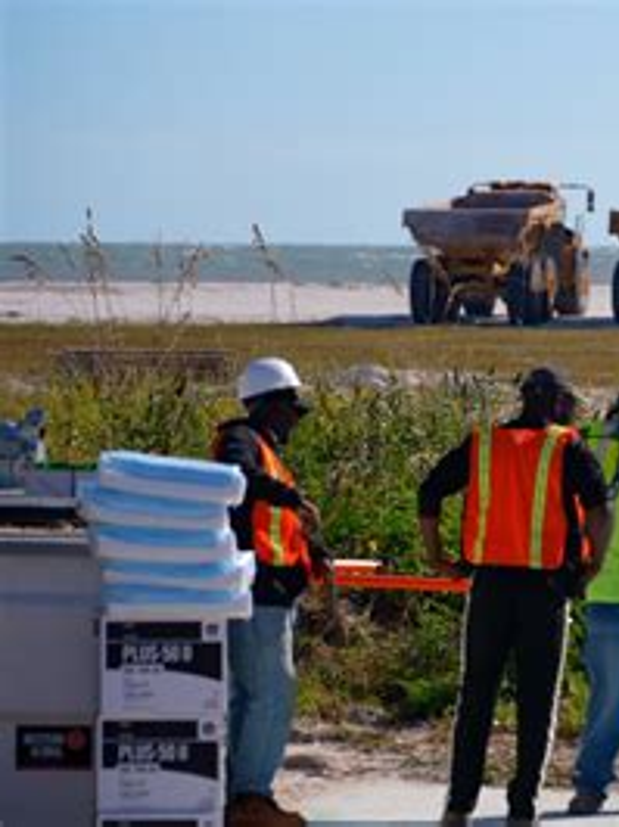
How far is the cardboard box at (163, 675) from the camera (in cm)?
1650.0
